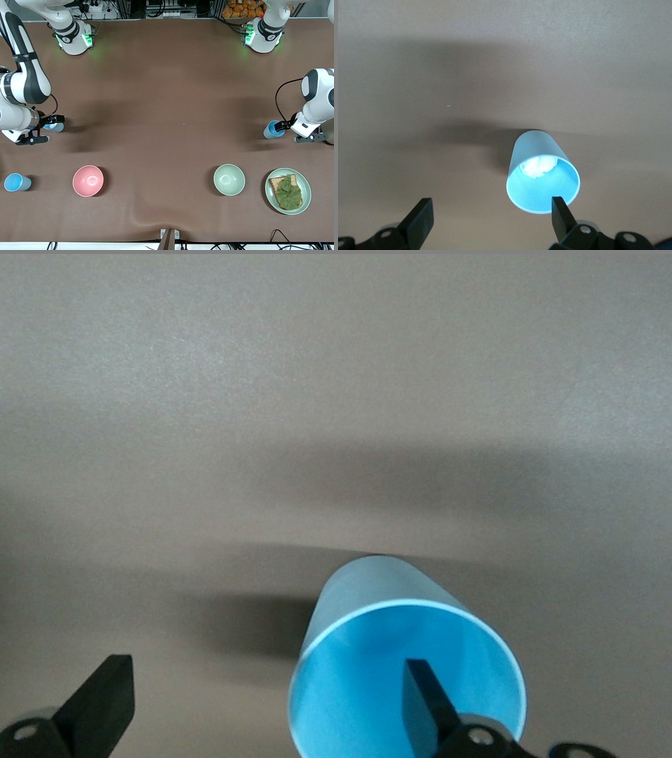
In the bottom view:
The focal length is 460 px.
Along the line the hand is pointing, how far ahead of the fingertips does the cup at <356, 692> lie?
3.7 centimeters.

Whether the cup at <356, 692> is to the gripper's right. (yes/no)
Yes.

